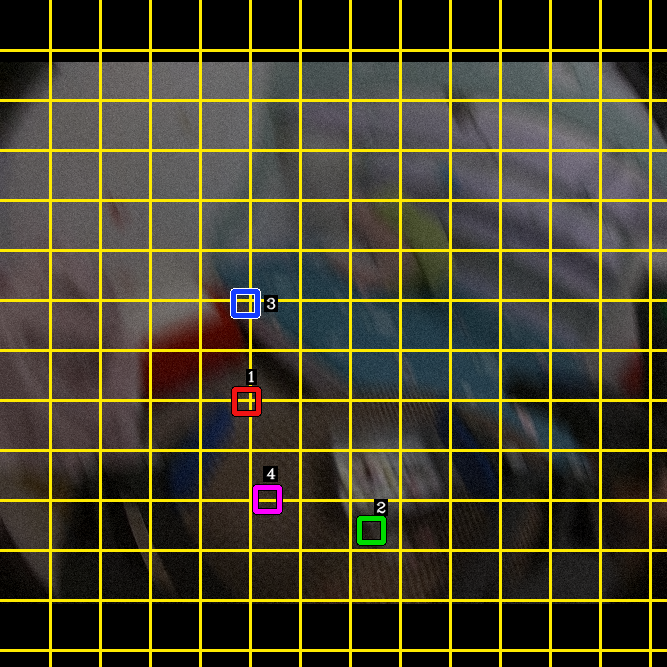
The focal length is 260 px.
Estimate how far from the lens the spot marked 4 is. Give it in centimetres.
22.2 cm

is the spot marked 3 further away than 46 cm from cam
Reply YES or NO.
YES

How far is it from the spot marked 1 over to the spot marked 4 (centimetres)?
100.1 cm

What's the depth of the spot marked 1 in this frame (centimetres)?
114.8 cm

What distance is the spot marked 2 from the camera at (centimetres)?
20.0 cm

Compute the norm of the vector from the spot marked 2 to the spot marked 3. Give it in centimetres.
107.9 cm

